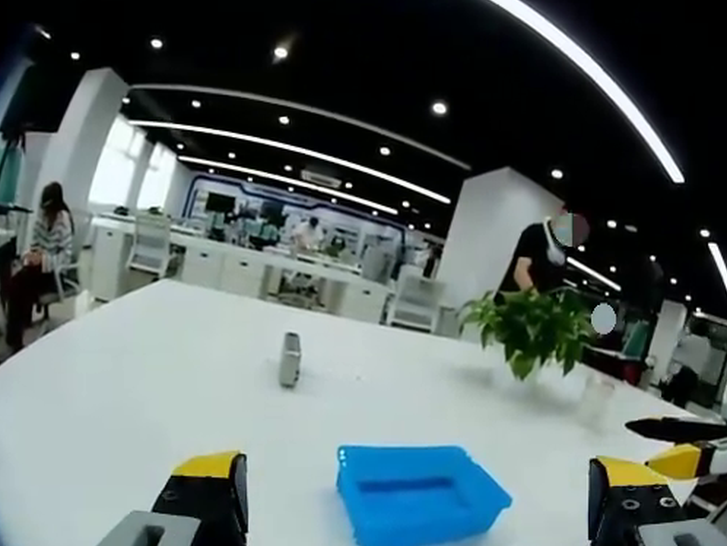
<question>How far from the camera would you say point (505, 221) is?</question>
<answer>Approximately 2995 millimetres.</answer>
<question>How far from the camera would you say point (175, 203) is?</question>
<answer>Approximately 5468 millimetres.</answer>
<question>How far from the camera would you say point (488, 431) is?</question>
<answer>Approximately 494 millimetres.</answer>
<question>How far from the camera would you say point (178, 413) is?</question>
<answer>Approximately 334 millimetres.</answer>
<question>How far from the camera would you say point (384, 209) is?</question>
<answer>Approximately 5568 millimetres.</answer>
